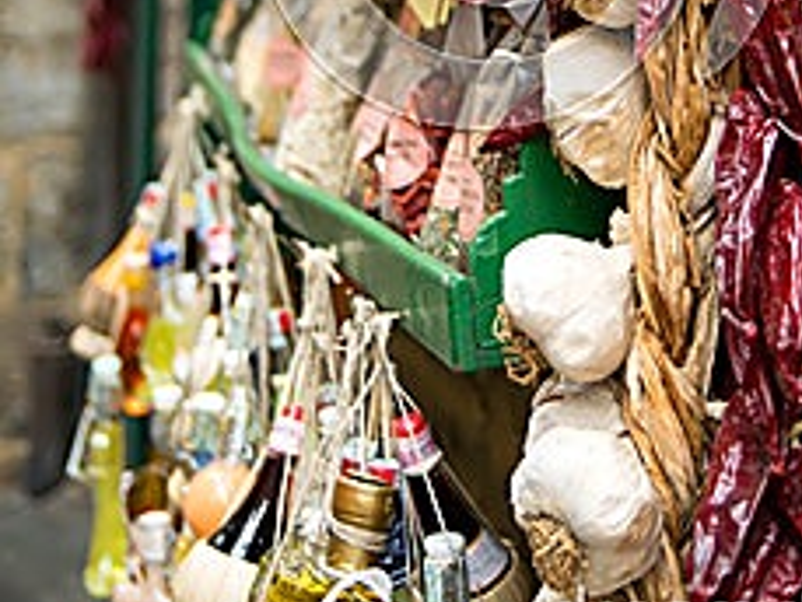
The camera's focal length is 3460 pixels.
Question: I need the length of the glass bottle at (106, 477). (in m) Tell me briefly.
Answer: A ruler laid along the glass bottle at (106, 477) would read about 0.14 m.

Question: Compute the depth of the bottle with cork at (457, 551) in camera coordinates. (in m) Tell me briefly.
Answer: The z-distance from the camera to the bottle with cork at (457, 551) is 1.44 m.

